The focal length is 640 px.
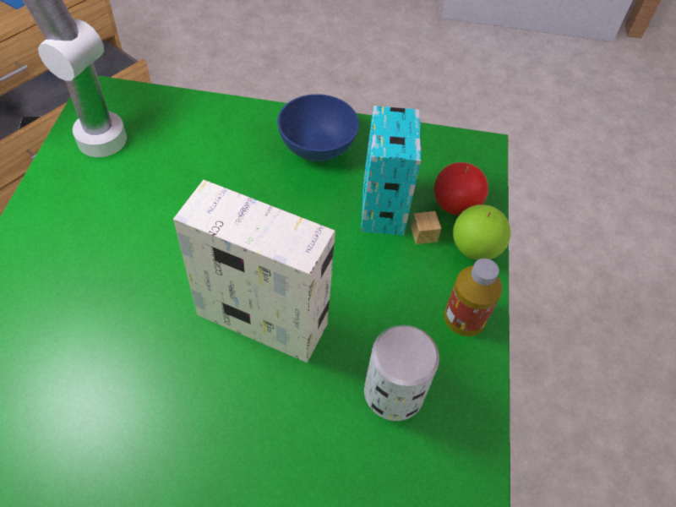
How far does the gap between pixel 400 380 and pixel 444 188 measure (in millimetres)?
338

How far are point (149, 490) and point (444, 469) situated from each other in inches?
13.10

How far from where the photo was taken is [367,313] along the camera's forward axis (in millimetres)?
858

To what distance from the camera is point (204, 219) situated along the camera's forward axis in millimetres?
678

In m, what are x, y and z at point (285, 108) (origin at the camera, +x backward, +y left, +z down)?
(-1.002, 0.082, -0.225)

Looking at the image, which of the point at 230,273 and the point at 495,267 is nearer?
the point at 230,273

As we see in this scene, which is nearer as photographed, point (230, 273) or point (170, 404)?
point (230, 273)

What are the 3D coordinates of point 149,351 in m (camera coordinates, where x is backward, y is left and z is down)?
(-0.809, 0.236, 0.123)

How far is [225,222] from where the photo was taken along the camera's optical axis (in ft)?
2.221

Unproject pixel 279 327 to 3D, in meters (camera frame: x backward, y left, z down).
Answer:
(-0.768, 0.070, 0.088)

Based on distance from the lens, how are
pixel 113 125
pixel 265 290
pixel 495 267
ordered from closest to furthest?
pixel 265 290 → pixel 495 267 → pixel 113 125

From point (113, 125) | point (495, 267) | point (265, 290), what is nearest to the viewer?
point (265, 290)

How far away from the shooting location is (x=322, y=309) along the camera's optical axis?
0.775m

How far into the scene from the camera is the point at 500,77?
8.585 ft

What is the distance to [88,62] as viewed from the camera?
87.1 centimetres

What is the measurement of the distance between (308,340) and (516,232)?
154.1 centimetres

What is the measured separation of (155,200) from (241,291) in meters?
0.290

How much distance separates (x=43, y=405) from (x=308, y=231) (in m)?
0.385

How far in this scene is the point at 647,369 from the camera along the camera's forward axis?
1888 millimetres

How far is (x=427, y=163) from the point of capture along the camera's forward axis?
102.2 cm

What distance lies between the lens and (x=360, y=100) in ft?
8.168

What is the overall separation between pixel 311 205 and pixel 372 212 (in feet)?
0.353
